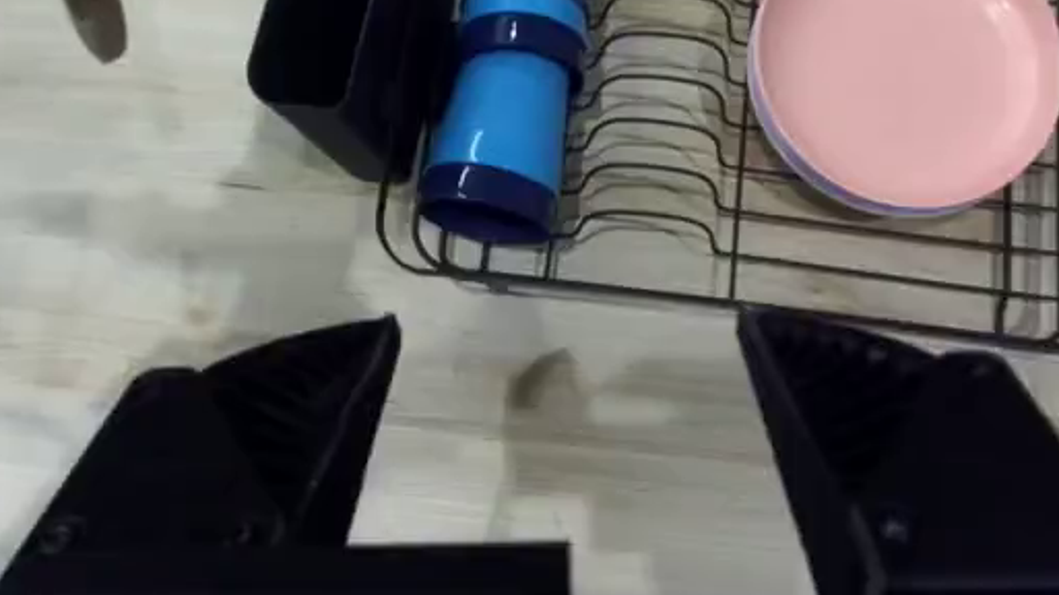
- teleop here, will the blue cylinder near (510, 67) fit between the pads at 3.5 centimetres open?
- no
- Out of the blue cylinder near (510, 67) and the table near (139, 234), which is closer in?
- The closer one is the blue cylinder.
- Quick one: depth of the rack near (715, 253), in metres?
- I'd estimate 0.467 metres.
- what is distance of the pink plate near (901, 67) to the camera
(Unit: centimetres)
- Looks like 45.0 centimetres.
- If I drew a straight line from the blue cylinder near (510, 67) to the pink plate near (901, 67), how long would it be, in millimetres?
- About 235 millimetres.
